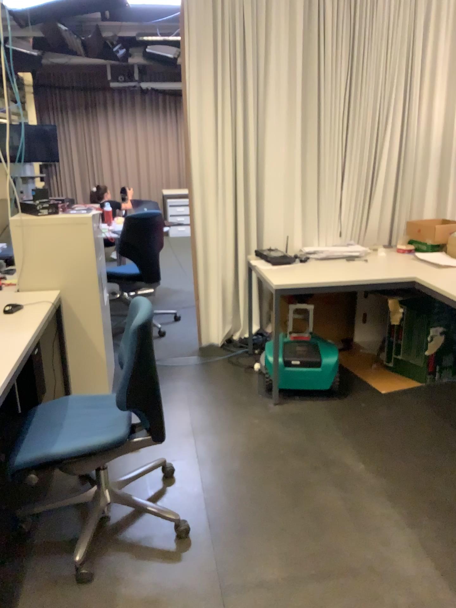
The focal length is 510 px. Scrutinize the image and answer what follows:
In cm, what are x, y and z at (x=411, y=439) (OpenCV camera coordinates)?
(93, 70, 260)

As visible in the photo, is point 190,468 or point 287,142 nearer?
point 190,468

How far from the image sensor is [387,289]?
3061 millimetres

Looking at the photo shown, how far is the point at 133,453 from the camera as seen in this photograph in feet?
8.02

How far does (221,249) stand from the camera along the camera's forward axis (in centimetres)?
373

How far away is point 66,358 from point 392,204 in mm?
2517

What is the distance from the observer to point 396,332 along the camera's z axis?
333 centimetres

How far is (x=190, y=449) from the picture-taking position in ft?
8.42

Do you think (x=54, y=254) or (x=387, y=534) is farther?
(x=54, y=254)

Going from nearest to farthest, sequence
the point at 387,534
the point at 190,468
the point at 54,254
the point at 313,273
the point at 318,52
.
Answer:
the point at 387,534 → the point at 190,468 → the point at 54,254 → the point at 313,273 → the point at 318,52

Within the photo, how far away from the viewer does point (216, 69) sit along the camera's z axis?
3.33m

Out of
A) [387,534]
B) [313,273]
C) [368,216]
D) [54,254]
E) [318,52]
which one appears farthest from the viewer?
[368,216]

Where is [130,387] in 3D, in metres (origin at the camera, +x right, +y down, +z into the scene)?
(-0.36, 0.31, 1.87)

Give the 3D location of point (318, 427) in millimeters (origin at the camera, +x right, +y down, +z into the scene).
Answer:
(481, 675, 2738)

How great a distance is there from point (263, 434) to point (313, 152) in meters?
2.02

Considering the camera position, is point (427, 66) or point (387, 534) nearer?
point (387, 534)

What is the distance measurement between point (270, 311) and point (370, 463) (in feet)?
5.40

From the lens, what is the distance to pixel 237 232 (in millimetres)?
3727

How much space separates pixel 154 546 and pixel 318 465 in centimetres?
87

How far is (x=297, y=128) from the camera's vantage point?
351 centimetres

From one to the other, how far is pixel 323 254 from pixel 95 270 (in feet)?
4.80

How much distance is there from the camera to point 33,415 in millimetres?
2076

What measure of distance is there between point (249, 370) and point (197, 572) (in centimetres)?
175
